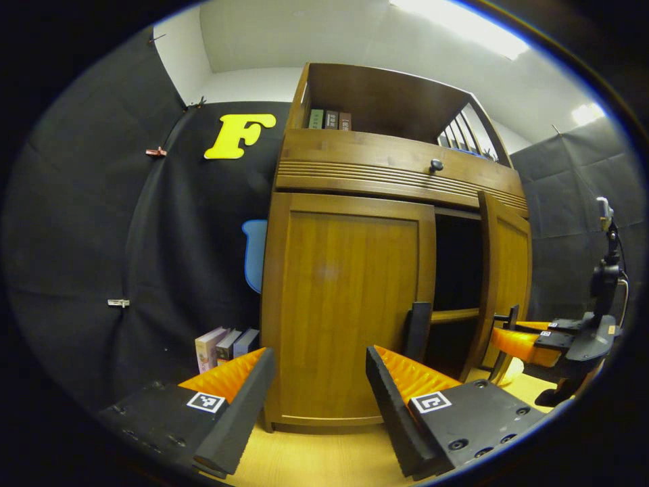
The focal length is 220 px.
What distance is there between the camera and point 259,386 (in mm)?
98

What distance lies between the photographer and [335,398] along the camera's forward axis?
289 mm

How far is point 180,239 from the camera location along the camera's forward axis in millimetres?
708

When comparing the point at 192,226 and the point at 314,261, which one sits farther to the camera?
the point at 192,226

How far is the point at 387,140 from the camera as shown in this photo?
360mm

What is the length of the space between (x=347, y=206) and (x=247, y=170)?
0.66 m

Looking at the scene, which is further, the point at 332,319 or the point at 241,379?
the point at 332,319

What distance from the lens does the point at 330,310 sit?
309 millimetres

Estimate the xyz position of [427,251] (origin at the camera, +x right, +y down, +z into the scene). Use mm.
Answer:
(167, 14, 322)

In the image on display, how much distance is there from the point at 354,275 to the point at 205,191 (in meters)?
0.75

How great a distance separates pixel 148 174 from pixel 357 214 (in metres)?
0.95

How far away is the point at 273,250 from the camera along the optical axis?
0.31 metres

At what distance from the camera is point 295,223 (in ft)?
1.06

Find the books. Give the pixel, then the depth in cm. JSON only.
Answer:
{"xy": [329, 119], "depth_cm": 63.4}

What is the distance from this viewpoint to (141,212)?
26.12 inches

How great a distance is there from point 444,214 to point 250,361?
1.234ft

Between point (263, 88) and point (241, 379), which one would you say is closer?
point (241, 379)

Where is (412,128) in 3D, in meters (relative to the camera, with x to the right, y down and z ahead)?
(0.391, -0.578, 0.780)
